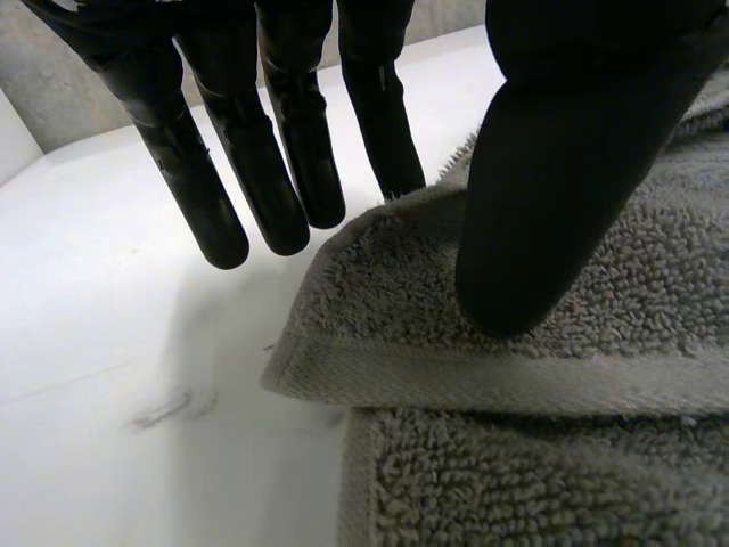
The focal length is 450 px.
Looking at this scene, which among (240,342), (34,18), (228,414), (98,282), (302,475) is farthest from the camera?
(34,18)

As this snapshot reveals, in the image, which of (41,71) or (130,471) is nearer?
(130,471)

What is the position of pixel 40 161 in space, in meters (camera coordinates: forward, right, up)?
(0.547, -0.401, 0.143)

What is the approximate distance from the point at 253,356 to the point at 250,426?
2.9 cm

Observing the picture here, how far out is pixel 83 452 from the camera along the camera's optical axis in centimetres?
12.6

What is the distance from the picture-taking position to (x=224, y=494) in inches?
4.13

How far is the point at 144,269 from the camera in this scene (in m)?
0.217

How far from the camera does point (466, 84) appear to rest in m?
0.384

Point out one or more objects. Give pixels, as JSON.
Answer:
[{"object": "towel", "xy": [513, 376]}]

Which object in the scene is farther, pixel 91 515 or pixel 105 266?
pixel 105 266

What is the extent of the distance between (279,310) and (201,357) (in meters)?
0.031

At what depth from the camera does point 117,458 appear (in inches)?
4.75

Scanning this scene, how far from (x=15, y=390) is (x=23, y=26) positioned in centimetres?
57.5

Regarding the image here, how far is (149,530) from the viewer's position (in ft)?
0.332

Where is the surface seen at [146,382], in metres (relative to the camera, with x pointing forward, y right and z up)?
(0.145, -0.072, -0.034)

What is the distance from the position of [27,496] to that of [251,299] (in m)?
0.087

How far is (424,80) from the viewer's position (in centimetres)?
43.3

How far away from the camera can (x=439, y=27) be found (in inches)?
24.52
